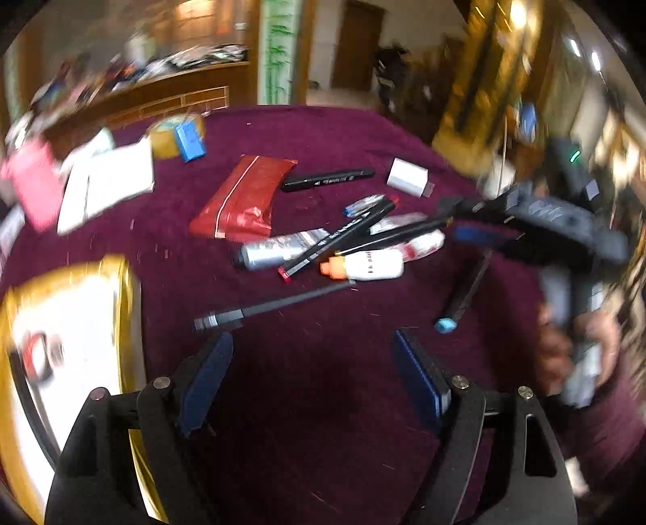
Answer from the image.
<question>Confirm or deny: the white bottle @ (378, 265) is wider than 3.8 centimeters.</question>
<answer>No.</answer>
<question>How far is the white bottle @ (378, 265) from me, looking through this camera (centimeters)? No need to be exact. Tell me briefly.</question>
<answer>The white bottle @ (378, 265) appears at a camera distance of 22 centimeters.</answer>
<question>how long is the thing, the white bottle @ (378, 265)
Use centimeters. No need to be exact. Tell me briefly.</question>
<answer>Tip to tip, the white bottle @ (378, 265) measures about 8 centimeters.</answer>
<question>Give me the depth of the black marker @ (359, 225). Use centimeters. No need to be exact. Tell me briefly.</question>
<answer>From the lens, the black marker @ (359, 225) is about 24 centimeters away.</answer>
